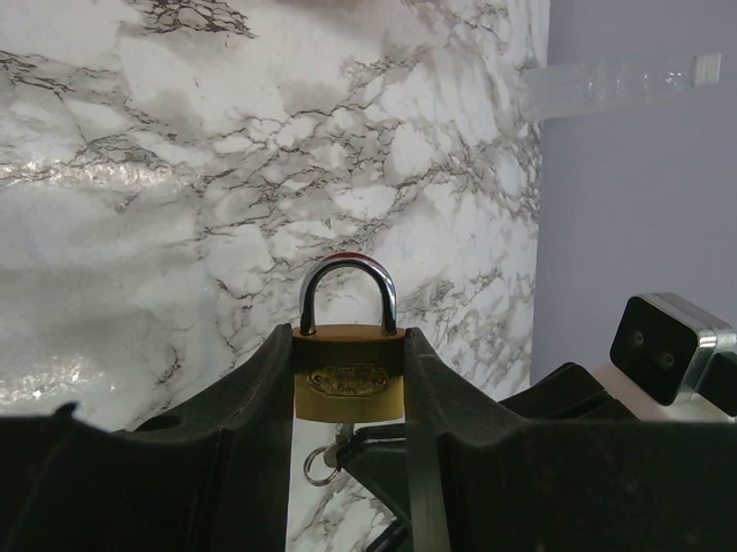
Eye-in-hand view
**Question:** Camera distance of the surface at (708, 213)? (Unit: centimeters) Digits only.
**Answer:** 60.7

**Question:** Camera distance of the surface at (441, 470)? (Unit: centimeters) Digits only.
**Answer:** 6.2

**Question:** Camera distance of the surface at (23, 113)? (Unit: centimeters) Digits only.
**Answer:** 16.3

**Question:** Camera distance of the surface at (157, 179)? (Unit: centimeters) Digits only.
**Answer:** 20.6

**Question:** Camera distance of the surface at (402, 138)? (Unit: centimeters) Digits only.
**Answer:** 36.9

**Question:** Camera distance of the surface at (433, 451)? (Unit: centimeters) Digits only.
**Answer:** 6.9

